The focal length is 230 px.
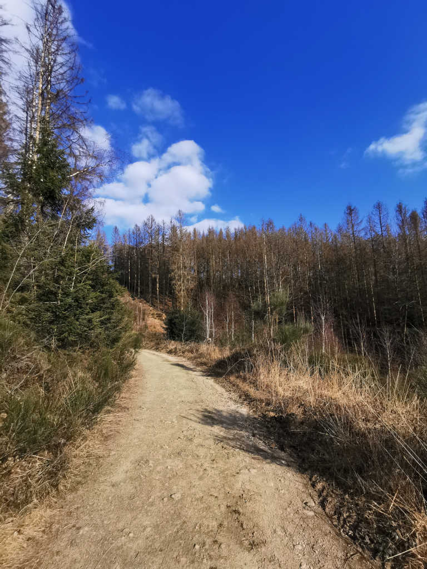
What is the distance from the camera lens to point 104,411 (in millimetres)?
4270

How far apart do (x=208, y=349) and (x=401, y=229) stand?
2647 centimetres

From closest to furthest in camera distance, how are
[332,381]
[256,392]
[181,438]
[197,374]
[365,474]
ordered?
[365,474], [181,438], [332,381], [256,392], [197,374]

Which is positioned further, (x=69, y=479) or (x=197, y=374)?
(x=197, y=374)

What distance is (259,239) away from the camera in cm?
3672

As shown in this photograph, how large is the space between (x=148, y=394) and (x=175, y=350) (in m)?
8.33

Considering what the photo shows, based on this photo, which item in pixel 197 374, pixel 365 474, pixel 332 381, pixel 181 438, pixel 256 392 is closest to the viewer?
pixel 365 474

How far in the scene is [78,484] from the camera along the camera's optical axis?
257 centimetres

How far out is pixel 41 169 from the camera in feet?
23.8

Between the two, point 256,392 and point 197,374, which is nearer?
point 256,392

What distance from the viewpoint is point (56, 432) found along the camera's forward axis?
2.78 metres

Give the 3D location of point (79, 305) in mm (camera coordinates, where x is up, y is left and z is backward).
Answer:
(-510, 3198, -5539)

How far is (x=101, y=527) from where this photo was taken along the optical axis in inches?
80.8

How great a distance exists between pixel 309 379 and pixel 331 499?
2653 millimetres

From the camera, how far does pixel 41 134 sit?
798 cm

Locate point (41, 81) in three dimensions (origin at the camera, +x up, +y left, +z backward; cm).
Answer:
(808, 684, -925)

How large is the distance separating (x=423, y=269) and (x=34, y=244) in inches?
1148

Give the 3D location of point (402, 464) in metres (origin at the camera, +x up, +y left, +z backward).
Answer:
(-1.91, -2.01, -2.46)

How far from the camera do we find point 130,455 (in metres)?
3.21

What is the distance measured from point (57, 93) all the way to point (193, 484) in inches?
530

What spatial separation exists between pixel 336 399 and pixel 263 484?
2.21 metres

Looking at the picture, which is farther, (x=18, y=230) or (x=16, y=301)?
(x=18, y=230)

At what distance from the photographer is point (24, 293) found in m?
4.78
